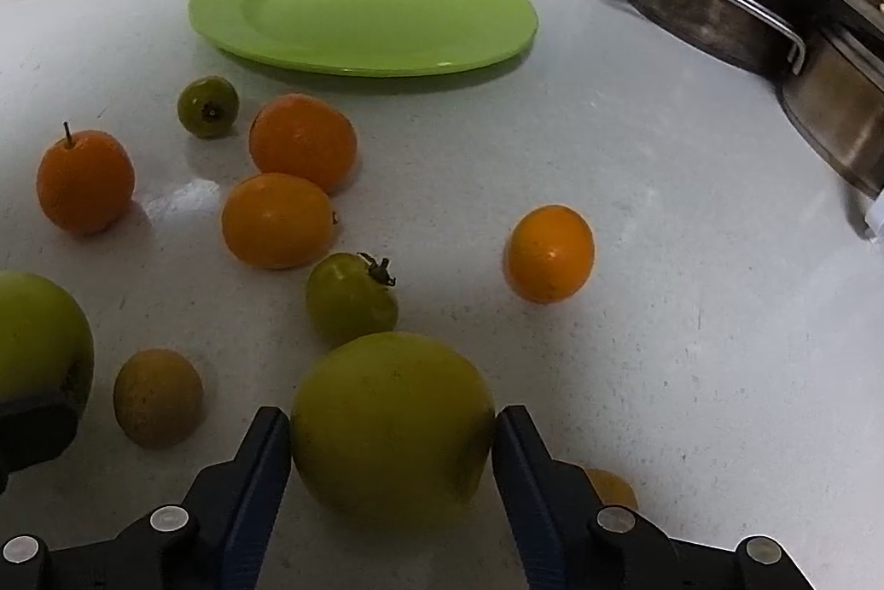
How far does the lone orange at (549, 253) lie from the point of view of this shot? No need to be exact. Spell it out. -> one hundred sixty-eight millimetres
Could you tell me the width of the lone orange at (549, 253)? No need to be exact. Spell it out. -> thirty-two millimetres
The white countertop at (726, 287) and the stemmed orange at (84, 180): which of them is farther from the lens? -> the white countertop
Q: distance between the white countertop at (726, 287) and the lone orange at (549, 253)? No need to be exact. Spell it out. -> one hundred two millimetres
